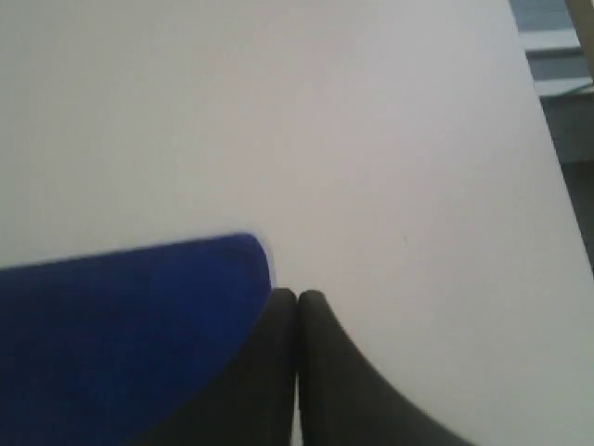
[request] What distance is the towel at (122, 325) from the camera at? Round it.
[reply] Approx. 0.24 m.
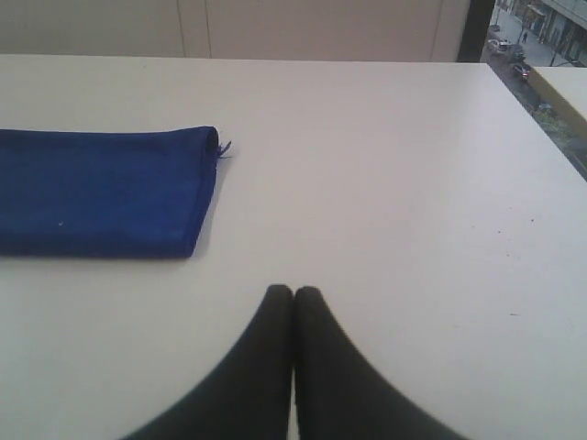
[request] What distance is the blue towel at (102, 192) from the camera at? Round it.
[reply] Approx. 0.40 m.
